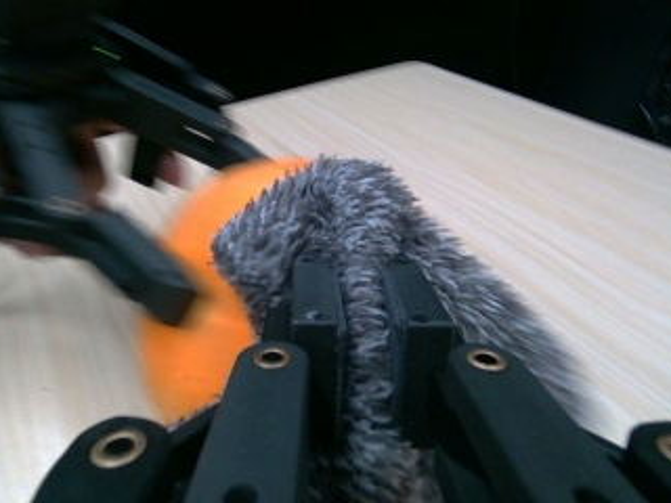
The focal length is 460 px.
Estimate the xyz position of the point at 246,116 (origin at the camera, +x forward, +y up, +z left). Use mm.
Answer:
(528, 159, 105)

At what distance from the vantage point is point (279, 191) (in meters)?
0.117

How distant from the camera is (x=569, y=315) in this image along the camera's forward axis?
29.1cm

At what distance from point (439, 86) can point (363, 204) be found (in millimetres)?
549

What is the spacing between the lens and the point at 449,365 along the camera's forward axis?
0.224 ft

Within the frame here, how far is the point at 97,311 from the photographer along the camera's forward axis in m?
0.284

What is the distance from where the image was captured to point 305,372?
2.51 inches

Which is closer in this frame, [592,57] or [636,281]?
[636,281]

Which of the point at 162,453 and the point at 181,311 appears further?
the point at 181,311

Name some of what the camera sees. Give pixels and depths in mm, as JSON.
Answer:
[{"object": "ball", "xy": [185, 346], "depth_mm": 110}]

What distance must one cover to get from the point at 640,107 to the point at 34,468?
66.16 inches

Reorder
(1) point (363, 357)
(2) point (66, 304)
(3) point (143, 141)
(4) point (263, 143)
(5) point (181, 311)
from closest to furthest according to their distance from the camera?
1. (1) point (363, 357)
2. (5) point (181, 311)
3. (3) point (143, 141)
4. (2) point (66, 304)
5. (4) point (263, 143)

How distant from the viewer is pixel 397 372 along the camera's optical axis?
0.078 meters

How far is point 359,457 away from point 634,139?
531mm

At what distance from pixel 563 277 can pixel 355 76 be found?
0.432 metres

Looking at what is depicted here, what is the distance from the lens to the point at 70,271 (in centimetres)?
31.3

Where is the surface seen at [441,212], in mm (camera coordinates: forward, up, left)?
(377, 32, -85)

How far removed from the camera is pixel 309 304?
0.077 m
